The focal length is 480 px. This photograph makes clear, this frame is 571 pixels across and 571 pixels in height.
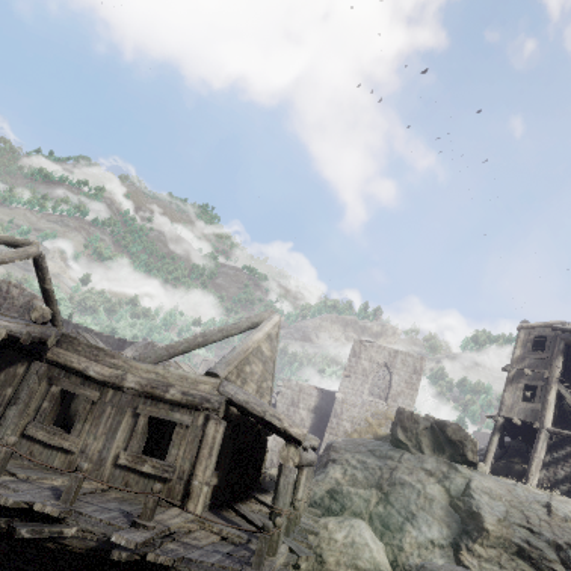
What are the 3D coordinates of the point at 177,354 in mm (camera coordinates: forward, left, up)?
(15486, 3247, -2238)

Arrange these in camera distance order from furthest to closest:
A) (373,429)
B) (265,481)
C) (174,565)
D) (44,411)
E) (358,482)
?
1. (373,429)
2. (265,481)
3. (358,482)
4. (44,411)
5. (174,565)

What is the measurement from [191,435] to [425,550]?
11.4 m

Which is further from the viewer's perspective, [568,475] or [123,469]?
[568,475]

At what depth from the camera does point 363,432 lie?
3553cm

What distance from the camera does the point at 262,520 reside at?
45.3ft

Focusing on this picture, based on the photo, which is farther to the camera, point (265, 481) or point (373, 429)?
point (373, 429)

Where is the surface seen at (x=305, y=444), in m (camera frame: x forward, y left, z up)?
(13.17, -0.62, -4.48)

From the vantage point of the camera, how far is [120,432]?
11943 mm

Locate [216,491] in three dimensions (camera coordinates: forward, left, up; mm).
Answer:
(13293, 1807, -5721)

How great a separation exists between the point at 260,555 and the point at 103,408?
5.74 meters

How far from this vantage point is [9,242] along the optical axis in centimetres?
1929

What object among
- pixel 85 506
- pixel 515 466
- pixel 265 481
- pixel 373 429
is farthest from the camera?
pixel 373 429

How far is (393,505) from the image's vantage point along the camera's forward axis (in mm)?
19502

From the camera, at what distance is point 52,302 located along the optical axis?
20439 millimetres

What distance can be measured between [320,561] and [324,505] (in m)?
4.31

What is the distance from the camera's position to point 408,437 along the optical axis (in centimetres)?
2191

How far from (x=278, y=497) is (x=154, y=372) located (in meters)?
4.33

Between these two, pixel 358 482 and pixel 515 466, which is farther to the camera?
pixel 515 466

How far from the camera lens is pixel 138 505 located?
425 inches

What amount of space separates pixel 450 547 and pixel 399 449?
17.8ft

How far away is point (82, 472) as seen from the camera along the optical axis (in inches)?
374

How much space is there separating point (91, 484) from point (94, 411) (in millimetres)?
1851
